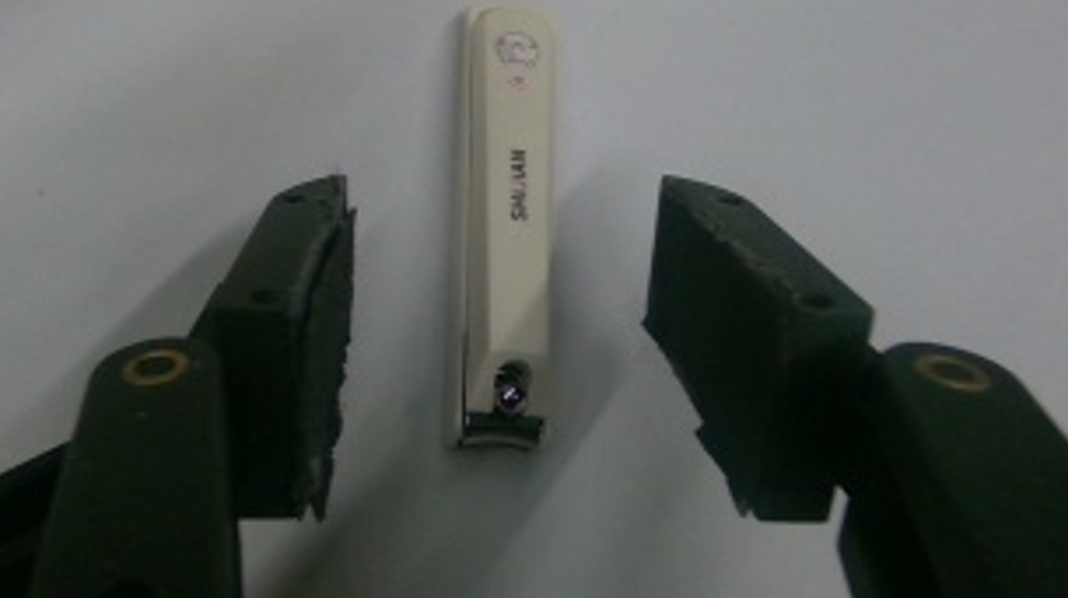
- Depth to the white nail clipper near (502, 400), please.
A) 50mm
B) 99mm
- B
